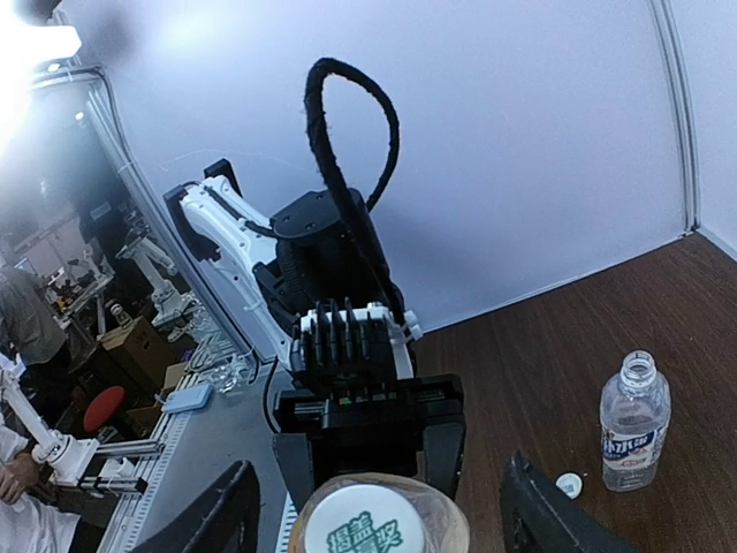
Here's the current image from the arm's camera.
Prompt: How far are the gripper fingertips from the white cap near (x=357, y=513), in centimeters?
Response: Around 1.2 cm.

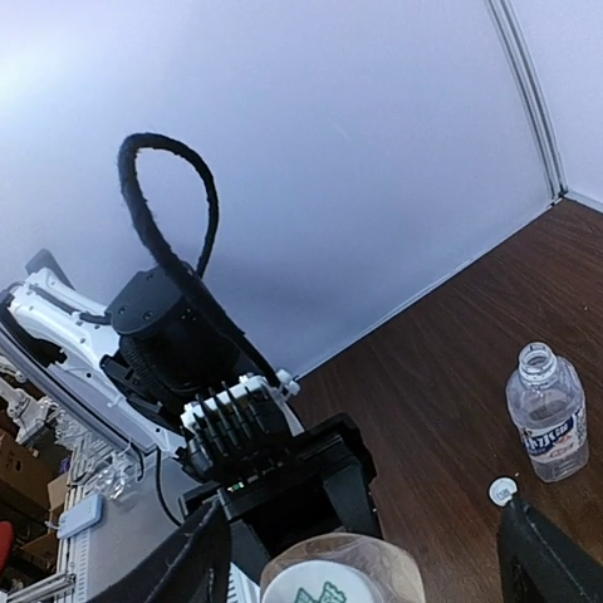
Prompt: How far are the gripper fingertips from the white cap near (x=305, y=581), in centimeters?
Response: Around 2.0 cm.

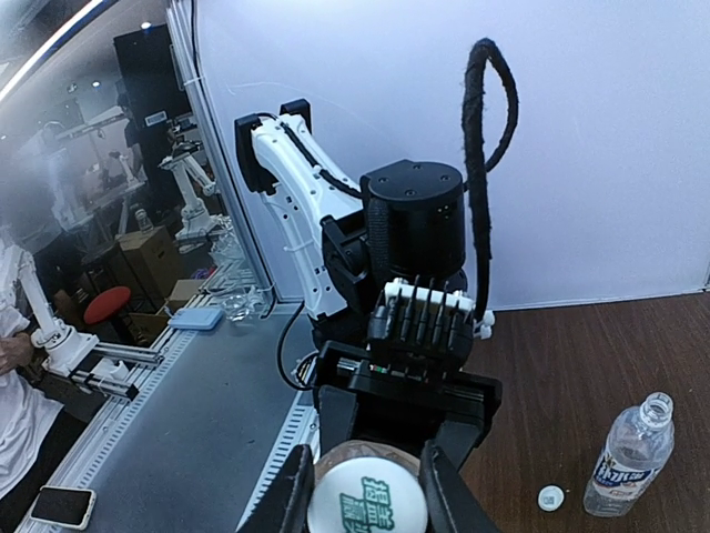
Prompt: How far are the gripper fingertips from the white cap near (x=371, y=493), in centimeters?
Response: Around 1.4 cm.

